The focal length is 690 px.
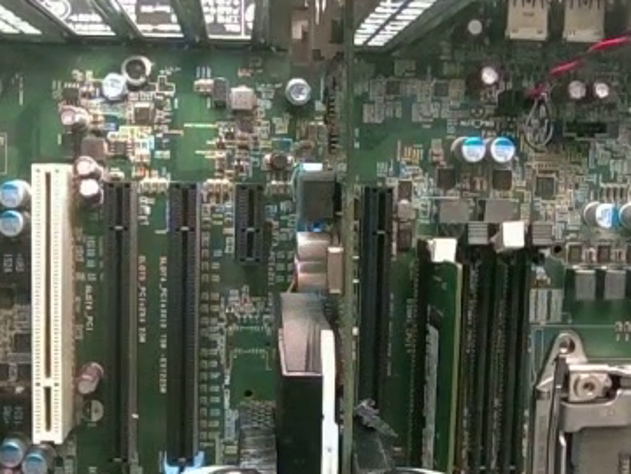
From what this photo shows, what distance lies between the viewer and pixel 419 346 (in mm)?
228

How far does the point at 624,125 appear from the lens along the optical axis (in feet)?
0.768

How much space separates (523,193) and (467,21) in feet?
0.194

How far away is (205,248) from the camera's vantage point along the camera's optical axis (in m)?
0.222

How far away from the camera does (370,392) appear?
0.229 m

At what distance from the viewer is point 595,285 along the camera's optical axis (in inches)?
9.22

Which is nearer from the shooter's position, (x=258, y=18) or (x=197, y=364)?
(x=258, y=18)

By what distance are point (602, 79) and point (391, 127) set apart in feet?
0.231

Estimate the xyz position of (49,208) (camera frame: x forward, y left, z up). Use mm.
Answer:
(205, 81, 9)

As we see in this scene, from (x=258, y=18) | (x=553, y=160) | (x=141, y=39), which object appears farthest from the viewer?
(x=553, y=160)

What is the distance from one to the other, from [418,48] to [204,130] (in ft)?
0.243

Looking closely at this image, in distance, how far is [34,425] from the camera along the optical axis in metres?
0.209

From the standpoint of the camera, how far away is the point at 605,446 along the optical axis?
0.241 metres

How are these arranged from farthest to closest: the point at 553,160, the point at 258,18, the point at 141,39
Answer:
the point at 553,160 > the point at 141,39 > the point at 258,18

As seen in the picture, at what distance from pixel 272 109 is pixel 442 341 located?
0.294 ft

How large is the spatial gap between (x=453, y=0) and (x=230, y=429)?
0.496ft

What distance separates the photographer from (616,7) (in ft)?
0.705

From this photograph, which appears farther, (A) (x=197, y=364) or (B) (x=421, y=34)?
(A) (x=197, y=364)

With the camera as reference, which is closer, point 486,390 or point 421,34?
point 421,34

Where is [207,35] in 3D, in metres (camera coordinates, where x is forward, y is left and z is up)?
(0.205, 0.033, 0.061)

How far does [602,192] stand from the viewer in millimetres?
235

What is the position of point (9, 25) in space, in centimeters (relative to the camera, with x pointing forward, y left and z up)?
(18.6, 8.6, 5.9)

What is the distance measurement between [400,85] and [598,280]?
92 mm
